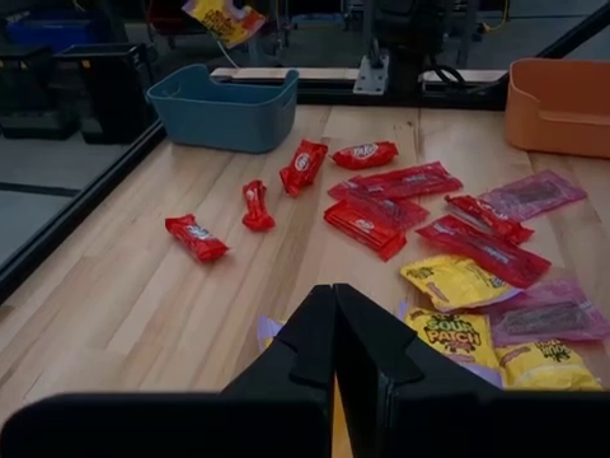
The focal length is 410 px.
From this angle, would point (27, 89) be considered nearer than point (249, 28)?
No

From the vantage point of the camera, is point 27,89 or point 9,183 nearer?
point 9,183

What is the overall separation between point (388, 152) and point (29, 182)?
2.278 metres

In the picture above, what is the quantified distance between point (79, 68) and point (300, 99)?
6.682ft

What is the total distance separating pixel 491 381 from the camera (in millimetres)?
281

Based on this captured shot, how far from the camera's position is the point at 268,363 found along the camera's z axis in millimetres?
65

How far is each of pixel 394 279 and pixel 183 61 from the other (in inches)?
134.22

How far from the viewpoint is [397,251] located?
1.357 ft

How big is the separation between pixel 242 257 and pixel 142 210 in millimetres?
160

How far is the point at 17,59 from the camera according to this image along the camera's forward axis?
225.7 cm

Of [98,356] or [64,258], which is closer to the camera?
[98,356]

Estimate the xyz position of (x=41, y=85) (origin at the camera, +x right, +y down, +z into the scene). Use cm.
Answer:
(-156.5, -84.9, 236.8)

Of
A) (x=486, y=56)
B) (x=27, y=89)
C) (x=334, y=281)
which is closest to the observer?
(x=334, y=281)

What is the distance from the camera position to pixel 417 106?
2.229ft

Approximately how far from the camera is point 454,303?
0.340 m

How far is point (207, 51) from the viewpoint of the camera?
343.8 centimetres

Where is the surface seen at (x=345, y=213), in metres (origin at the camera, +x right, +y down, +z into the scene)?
(0.043, -0.017, 0.453)

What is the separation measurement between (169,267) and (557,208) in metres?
0.420

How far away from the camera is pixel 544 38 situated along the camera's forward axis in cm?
334.6

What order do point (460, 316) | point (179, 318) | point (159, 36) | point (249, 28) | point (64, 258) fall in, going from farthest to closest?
point (159, 36)
point (249, 28)
point (64, 258)
point (179, 318)
point (460, 316)

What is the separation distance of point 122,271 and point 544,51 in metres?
0.640

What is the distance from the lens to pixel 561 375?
10.93 inches

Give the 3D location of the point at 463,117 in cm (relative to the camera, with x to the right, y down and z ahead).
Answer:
(24.2, -17.0, 63.8)
